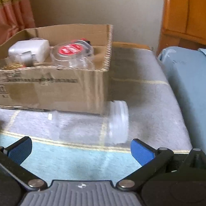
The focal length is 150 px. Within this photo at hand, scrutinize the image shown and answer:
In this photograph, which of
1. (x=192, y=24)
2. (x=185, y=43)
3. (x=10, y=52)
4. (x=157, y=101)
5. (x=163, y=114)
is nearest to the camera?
(x=163, y=114)

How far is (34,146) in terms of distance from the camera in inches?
7.36

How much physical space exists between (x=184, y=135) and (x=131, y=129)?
0.086 meters

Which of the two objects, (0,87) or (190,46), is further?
(190,46)

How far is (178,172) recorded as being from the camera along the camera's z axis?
62mm

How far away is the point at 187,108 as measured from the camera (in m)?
0.418

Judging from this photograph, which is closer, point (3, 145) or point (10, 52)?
point (3, 145)

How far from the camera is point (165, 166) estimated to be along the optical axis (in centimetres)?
7.6

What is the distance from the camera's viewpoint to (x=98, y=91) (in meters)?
0.194

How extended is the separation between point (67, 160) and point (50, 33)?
0.342 meters

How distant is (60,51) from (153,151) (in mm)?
235

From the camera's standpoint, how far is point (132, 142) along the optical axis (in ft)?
0.434

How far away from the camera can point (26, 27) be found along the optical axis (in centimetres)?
63.9

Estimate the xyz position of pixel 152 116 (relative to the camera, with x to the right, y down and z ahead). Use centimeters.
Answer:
(7.9, 2.1, 23.3)

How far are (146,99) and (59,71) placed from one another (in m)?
0.157

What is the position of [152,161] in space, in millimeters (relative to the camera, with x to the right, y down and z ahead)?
(28, 32, 78)

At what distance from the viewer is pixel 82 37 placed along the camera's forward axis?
381 millimetres

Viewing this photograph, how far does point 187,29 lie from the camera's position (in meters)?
0.615

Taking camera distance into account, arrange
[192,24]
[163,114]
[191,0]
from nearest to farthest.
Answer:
[163,114]
[191,0]
[192,24]

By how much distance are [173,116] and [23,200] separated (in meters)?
0.241

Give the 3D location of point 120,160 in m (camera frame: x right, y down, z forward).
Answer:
(0.023, 0.071, 0.180)

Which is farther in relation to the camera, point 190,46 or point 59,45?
point 190,46

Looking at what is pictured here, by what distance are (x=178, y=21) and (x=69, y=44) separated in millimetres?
606
